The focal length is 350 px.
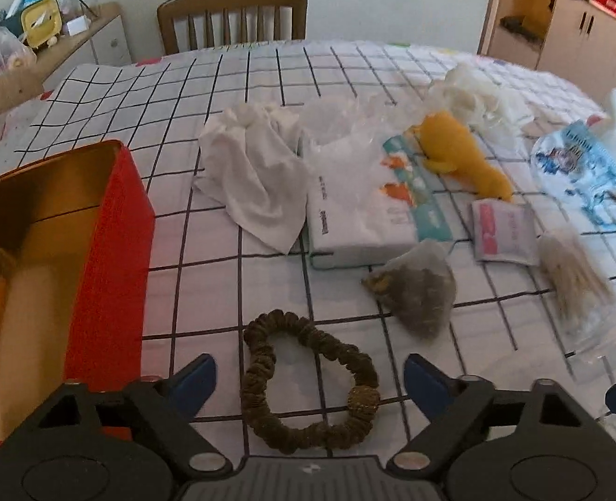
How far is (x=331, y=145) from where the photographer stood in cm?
24.0

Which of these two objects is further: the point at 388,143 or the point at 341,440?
the point at 388,143

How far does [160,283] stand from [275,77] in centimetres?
28.9

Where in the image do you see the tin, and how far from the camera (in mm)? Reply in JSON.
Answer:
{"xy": [25, 264], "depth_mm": 207}

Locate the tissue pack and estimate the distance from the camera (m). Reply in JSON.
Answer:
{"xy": [360, 208], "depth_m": 0.205}

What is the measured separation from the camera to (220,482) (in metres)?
0.051

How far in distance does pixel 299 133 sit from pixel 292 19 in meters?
0.817

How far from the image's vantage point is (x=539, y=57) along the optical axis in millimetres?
1893

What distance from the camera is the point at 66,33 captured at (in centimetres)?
63.4

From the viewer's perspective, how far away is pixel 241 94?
0.346 m

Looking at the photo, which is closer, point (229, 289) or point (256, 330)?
point (256, 330)

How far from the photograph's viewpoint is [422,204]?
0.210 m

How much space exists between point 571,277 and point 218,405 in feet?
0.744

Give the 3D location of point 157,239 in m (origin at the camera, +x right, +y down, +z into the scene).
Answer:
(-0.101, -0.009, 0.220)

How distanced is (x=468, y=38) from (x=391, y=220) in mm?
1342

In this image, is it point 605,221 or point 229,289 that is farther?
point 605,221

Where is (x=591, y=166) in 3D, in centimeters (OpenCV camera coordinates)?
(28.0, -9.0, 25.3)

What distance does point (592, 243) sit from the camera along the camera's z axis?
22.5 centimetres

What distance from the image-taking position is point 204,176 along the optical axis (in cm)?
25.5
